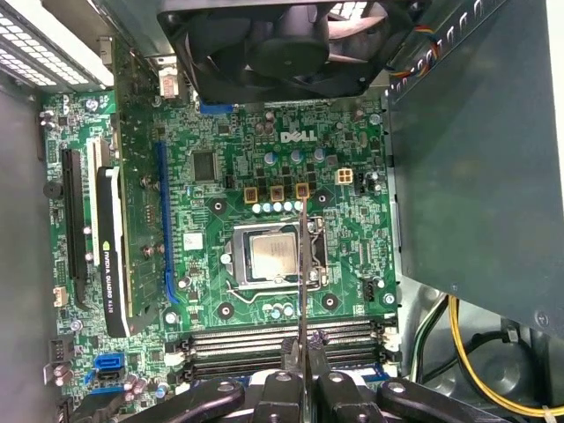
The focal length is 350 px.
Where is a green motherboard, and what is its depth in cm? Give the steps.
Location: (241, 169)
Edge pixels: (51, 238), (389, 213)
Span in the image = sqrt((389 - 51)^2 + (238 - 213)^2) = 339 px
Actual span ≈ 24.3 cm
Depth = focal length * actual span / span in the image = 350 * 24.3 / 339 = 25.1 cm
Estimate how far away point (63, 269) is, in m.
0.244
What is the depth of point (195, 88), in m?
0.175
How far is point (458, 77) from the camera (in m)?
0.171
